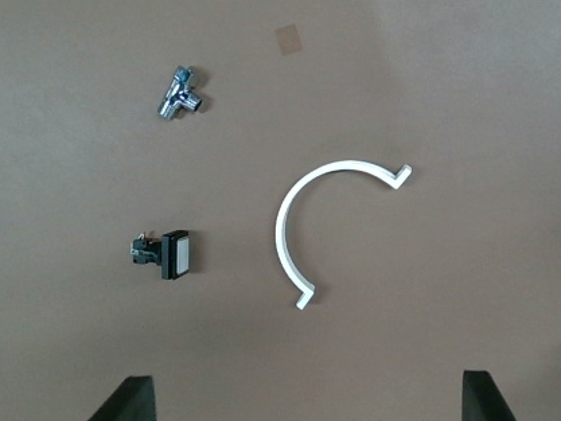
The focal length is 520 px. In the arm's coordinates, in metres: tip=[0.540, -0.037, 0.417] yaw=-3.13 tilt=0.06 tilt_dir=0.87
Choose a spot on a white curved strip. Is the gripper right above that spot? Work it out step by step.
White curved strip: pixel (396, 180)
Where the gripper would land: (350, 192)
Gap right in the picture ≈ 0.050 m
Gap up in the picture ≈ 0.013 m
Picture right, in the arm's axes = (cos(yaw), sin(yaw)) = (cos(-3.13), sin(-3.13)) = (-1.000, -0.012)
Picture up, in the arm's axes = (-sin(yaw), cos(yaw)) = (0.012, -1.000)
Move = gap right * picture right + gap up * picture up = 0.050 * (-1.000, -0.012) + 0.013 * (0.012, -1.000) = (-0.050, -0.014) m
Target = tip + move = (0.540, -0.037) + (-0.050, -0.014) = (0.490, -0.051) m
Distance to move = sqrt((-0.050)^2 + (-0.014)^2) = 0.052 m
Lined up (within 0.02 m)? 0.052 >= 0.02, so no
